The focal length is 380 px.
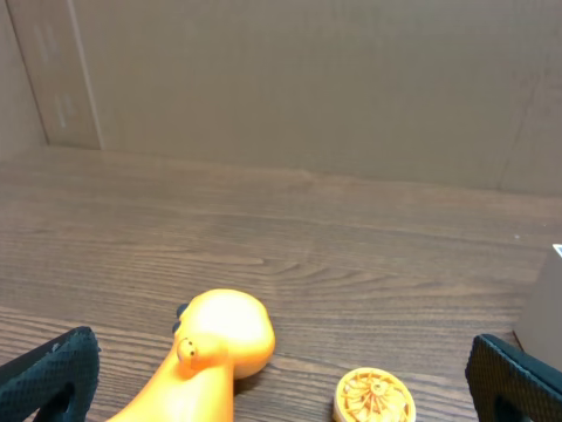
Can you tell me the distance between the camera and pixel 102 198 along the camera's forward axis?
20.45 inches

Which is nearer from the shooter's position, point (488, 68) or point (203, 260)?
point (203, 260)

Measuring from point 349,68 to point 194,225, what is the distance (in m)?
0.303

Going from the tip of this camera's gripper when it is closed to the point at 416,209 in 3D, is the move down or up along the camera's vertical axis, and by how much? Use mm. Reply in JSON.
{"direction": "up", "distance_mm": 36}

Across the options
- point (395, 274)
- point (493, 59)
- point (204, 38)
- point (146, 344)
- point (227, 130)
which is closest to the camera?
point (146, 344)

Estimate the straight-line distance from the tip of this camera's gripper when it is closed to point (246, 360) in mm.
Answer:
175

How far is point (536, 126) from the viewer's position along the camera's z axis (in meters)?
0.526

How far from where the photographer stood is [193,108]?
0.600 metres

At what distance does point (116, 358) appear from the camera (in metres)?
0.295

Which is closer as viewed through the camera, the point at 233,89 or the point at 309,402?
the point at 309,402

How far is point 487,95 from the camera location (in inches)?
20.40

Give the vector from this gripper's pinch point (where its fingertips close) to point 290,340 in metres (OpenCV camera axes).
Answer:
(0.008, 0.073, 0.219)

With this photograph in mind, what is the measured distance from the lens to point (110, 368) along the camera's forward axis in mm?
287

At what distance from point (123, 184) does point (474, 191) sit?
1.728 feet

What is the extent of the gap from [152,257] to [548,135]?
21.82 inches

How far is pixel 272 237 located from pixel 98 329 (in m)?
0.204

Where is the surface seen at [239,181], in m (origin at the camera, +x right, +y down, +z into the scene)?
(-0.063, -0.045, 0.582)

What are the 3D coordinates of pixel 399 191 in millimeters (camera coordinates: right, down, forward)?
(178, -29, 567)

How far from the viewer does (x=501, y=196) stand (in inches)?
22.29

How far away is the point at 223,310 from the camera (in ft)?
0.863

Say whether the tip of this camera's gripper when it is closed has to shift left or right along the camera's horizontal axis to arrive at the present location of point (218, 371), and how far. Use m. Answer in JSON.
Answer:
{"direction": "left", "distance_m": 0.037}

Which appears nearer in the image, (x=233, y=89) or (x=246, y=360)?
(x=246, y=360)

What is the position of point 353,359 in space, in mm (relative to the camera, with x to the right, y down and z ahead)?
(57, 117, 299)

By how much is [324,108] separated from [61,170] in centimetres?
41.9

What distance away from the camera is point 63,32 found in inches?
22.59

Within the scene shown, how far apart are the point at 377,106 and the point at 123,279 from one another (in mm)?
407

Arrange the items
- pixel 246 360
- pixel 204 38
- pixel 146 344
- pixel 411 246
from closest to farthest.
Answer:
1. pixel 246 360
2. pixel 146 344
3. pixel 411 246
4. pixel 204 38
